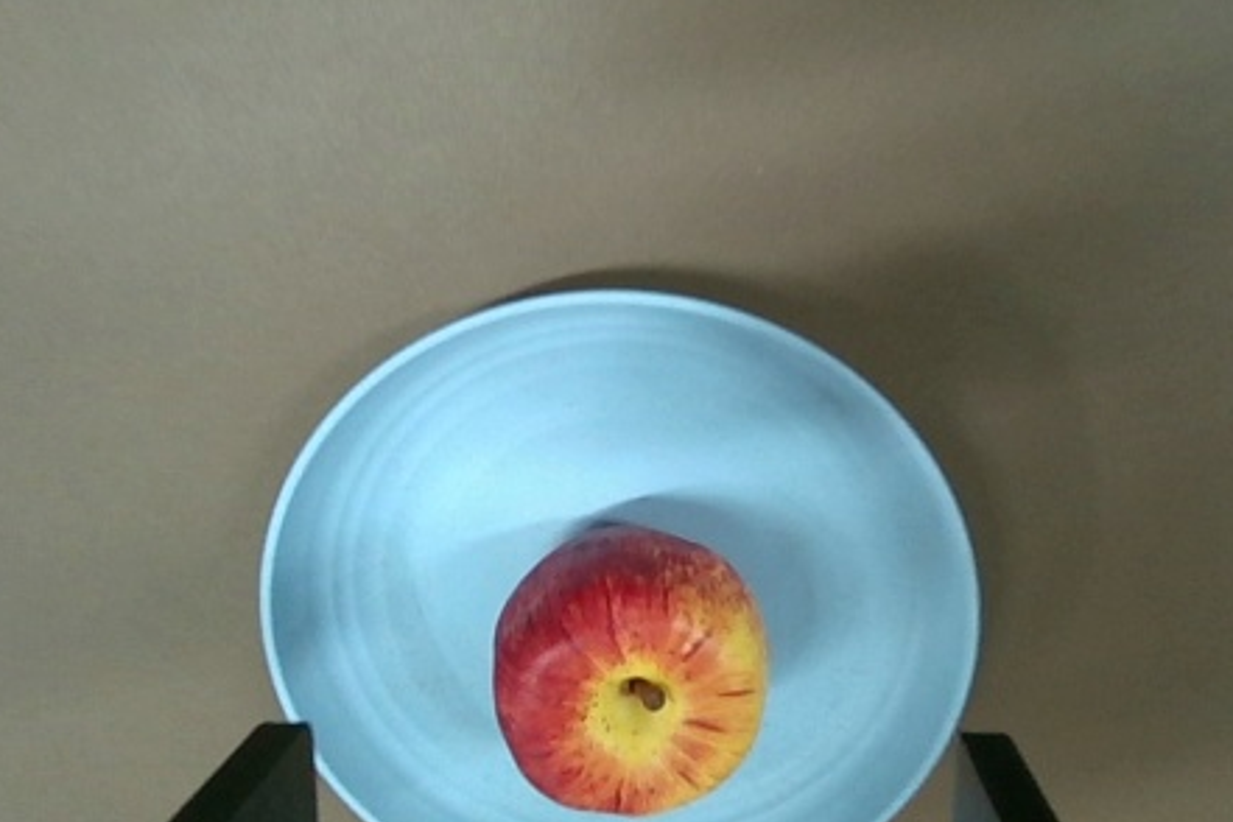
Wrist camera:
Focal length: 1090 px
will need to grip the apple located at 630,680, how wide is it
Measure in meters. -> 0.066 meters.
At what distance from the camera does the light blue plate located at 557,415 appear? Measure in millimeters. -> 302 millimeters.
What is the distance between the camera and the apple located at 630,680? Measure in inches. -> 10.5 inches.
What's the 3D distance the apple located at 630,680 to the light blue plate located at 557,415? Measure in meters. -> 0.077 meters.
